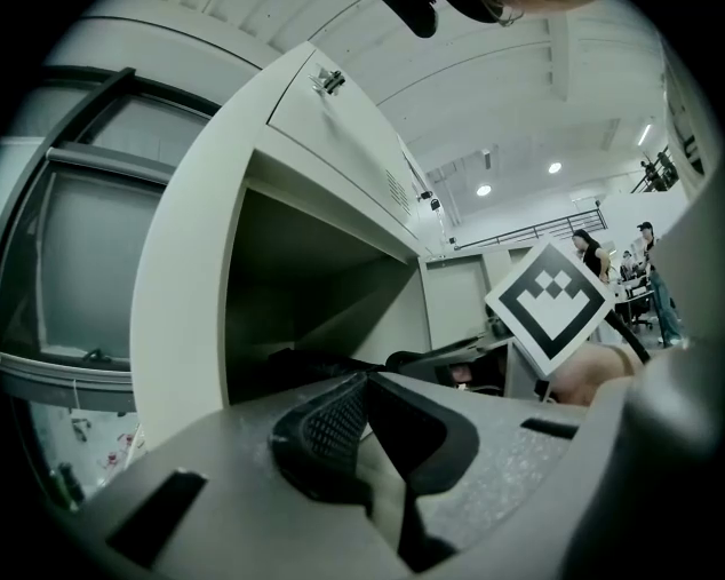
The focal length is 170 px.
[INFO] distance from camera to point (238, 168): 6.4 centimeters
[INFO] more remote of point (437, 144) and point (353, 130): point (437, 144)
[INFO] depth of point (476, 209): 504.4 centimeters
